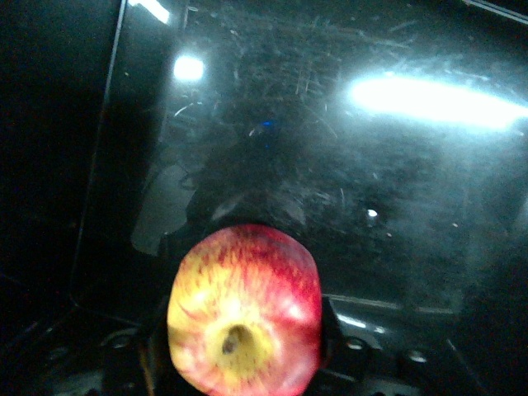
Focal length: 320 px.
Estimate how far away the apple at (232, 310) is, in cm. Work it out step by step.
True size ~ 6.0 cm
Opposite edges: (167, 310), (321, 310)
Size in pixels = 321 - 167 = 154 px
Distance from the camera = focal length * true size / size in pixels = 320 * 6.0 / 154 = 12.5 cm
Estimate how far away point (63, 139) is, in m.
0.14
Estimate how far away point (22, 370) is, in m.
0.10
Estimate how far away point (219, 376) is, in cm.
12.5
